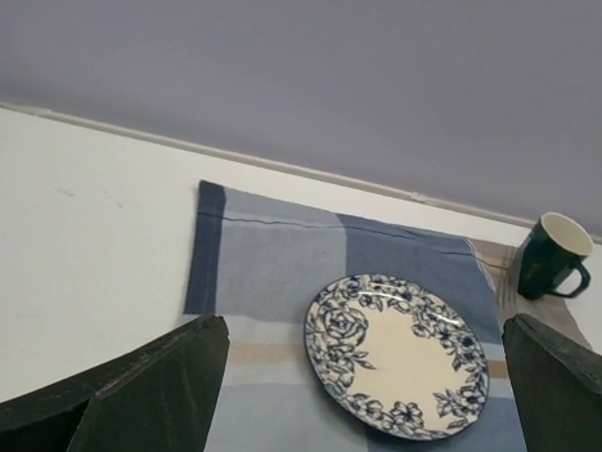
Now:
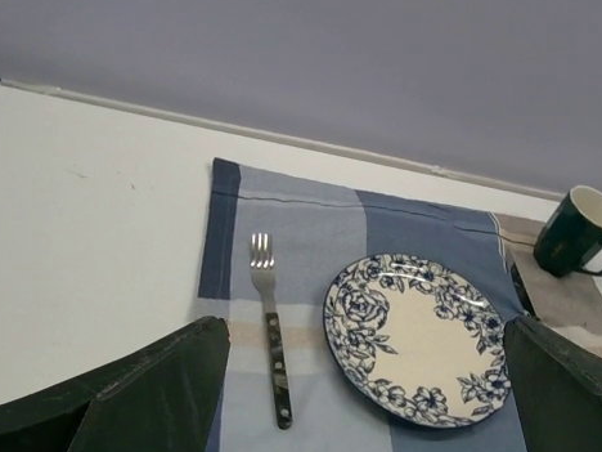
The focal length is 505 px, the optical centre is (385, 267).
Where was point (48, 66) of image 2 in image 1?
[40, 89]
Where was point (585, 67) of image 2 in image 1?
[555, 102]
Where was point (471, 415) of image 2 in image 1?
[446, 428]
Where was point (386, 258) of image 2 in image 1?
[365, 278]
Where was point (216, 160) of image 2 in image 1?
[202, 182]
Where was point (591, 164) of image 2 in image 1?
[562, 193]
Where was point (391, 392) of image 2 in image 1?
[369, 405]
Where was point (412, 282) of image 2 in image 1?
[390, 301]
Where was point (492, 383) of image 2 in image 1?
[466, 398]
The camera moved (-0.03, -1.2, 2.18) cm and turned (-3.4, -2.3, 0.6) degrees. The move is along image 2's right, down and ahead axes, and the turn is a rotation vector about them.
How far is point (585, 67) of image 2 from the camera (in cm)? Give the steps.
Match in image 1: (555, 102)
Lens distortion: small
With the camera's turn undone = (555, 102) rotated by (3.4, 2.3, -0.6) degrees = (580, 63)
Shift in x = 580 - 585 = -5 px, too small to triangulate
Depth by eye: about 70.4 cm
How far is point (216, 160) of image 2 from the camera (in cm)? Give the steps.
Match in image 1: (202, 182)
Lens distortion: small
With the camera's turn undone = (202, 182) rotated by (3.4, 2.3, -0.6) degrees = (222, 154)
Shift in x = 222 - 216 = 6 px, too small to triangulate
Depth by eye: about 61.4 cm
